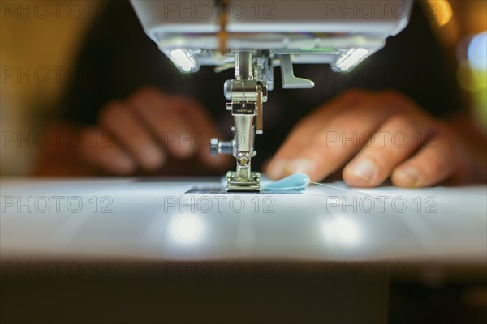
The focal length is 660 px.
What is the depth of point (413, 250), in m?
0.26
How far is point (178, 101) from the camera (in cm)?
48.4
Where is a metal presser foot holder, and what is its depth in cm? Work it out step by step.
Position in the image: (243, 119)
Edges: (239, 190), (250, 51)
Apparent size = √((250 − 239)² + (190 − 51)²) = 139 px
Physical size ≈ 7.5 cm
Depth = focal length × physical size ÷ apparent size = 660 × 7.5 ÷ 139 = 35.6 cm
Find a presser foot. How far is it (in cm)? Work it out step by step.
Position in the image: (243, 182)
Edges: (227, 182), (260, 183)
Apparent size = √((260 − 227)² + (183 − 182)²) = 33 px
Physical size ≈ 1.8 cm
Depth = focal length × physical size ÷ apparent size = 660 × 1.8 ÷ 33 = 36.0 cm
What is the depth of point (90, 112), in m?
0.49
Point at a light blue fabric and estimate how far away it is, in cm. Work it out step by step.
Position in the image: (289, 183)
Edges: (261, 187), (309, 180)
Apparent size = √((309 − 261)² + (187 − 180)²) = 49 px
Physical size ≈ 2.7 cm
Depth = focal length × physical size ÷ apparent size = 660 × 2.7 ÷ 49 = 36.4 cm
